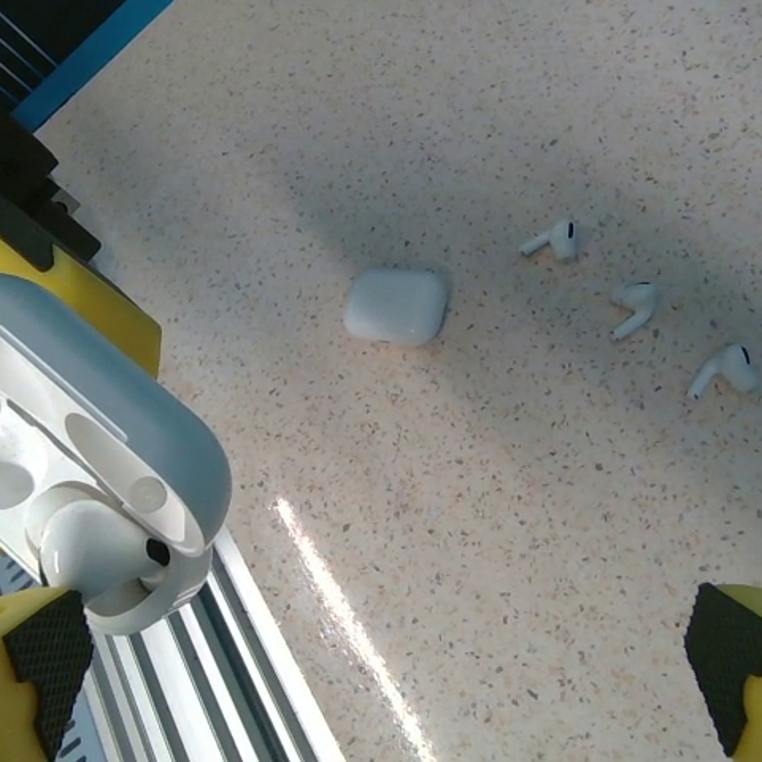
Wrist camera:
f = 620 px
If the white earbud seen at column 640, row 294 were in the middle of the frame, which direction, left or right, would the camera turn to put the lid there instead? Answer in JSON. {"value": "left"}
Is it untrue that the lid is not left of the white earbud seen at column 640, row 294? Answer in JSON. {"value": "yes"}
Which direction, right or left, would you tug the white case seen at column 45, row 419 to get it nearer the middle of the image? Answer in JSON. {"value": "right"}
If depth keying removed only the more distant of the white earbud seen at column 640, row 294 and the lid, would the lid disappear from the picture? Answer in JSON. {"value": "no"}
